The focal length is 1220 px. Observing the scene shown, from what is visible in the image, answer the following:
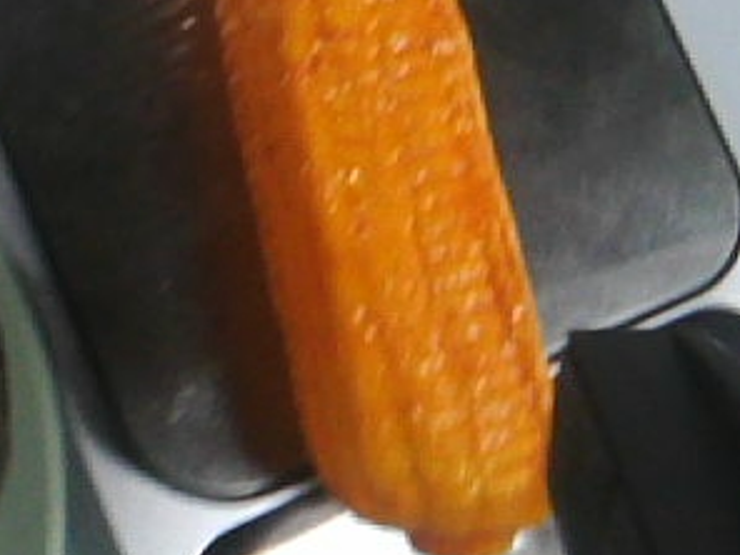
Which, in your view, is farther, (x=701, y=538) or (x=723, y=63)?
(x=723, y=63)

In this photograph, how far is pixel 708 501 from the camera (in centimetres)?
9.3

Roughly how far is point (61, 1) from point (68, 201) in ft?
0.116

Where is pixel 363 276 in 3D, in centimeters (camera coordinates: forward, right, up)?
(18.6, -0.1, 0.0)

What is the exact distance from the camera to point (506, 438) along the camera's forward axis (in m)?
0.190

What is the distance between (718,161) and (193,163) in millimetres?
108

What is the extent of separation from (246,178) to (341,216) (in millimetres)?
38

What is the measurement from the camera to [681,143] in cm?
24.9

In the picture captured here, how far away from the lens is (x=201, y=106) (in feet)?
0.712

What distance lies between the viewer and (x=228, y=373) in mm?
216

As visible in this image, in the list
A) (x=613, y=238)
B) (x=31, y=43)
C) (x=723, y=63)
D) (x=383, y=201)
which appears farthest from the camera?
(x=723, y=63)

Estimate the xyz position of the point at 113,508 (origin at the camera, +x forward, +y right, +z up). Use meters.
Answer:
(0.222, -0.045, -0.040)

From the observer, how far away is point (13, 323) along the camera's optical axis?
21.1 centimetres

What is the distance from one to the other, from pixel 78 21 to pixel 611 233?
4.32 inches

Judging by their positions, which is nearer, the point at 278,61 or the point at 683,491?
the point at 683,491

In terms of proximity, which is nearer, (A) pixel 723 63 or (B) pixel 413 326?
(B) pixel 413 326

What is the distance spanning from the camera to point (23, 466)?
0.702 ft

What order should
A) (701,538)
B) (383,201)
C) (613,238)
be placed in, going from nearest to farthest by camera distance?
(701,538) → (383,201) → (613,238)

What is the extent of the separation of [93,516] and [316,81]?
10.1 cm

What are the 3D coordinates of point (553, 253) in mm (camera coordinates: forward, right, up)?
(239, 35, 5)

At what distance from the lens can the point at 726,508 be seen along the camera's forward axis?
92 mm

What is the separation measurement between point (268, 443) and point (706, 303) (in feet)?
0.334

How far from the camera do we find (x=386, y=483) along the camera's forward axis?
18.9 cm
